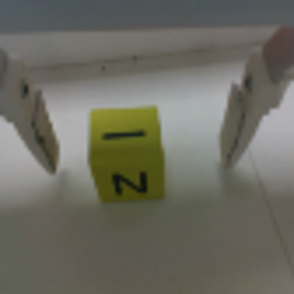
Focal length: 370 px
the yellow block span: 4.1 cm
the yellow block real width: 2.8 cm
